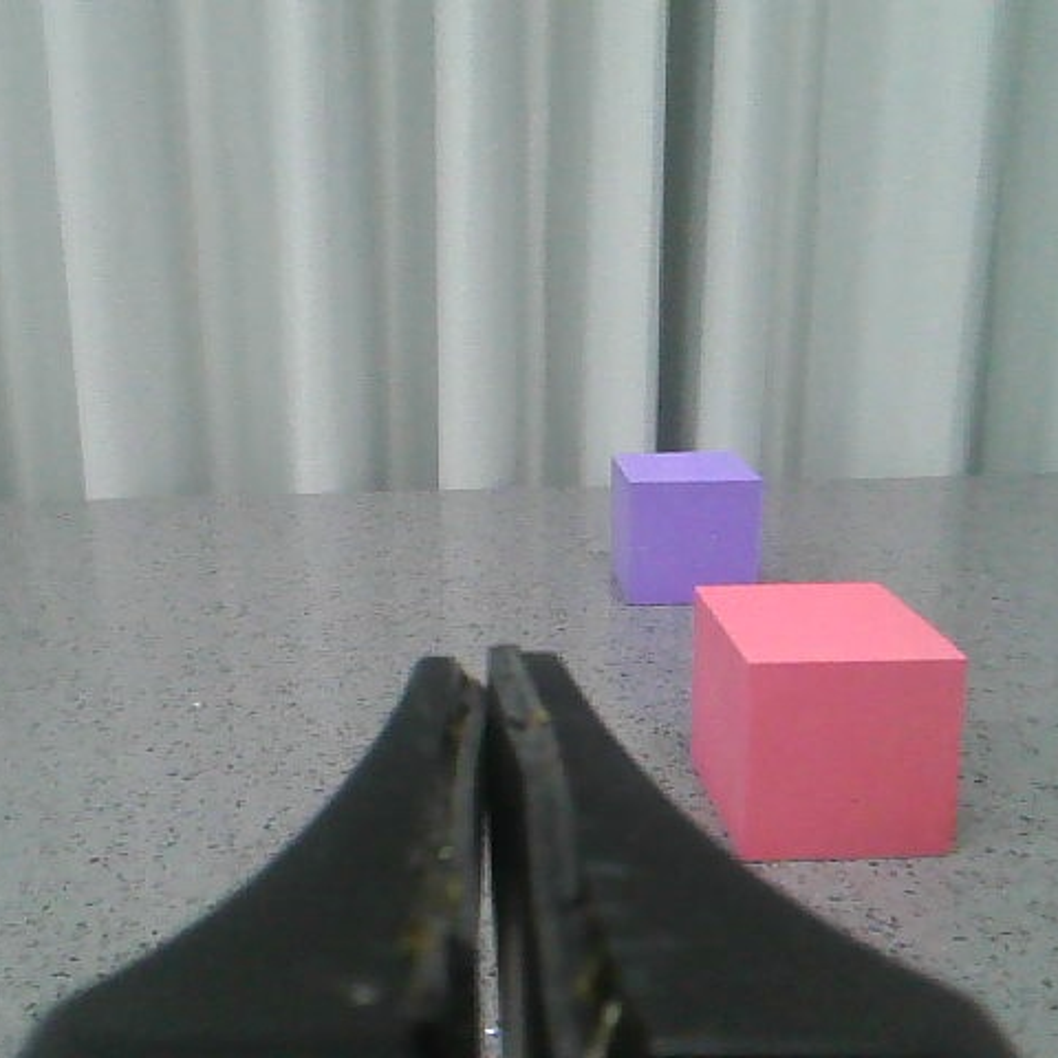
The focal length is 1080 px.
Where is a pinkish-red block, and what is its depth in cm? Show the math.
Location: (825, 684)
Opposite edges: (829, 585), (829, 858)
Apparent size = 858 − 585 = 273 px
Physical size ≈ 8.1 cm
Distance = focal length × physical size / apparent size = 1080 × 8.1 / 273 = 32.0 cm
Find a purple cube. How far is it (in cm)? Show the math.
Location: (684, 505)
Opposite edges: (686, 452), (686, 602)
Apparent size = 602 − 452 = 150 px
Physical size ≈ 7.4 cm
Distance = focal length × physical size / apparent size = 1080 × 7.4 / 150 = 53.3 cm
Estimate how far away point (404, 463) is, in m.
0.737
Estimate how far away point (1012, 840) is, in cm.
31.4
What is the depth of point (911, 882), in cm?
29.6
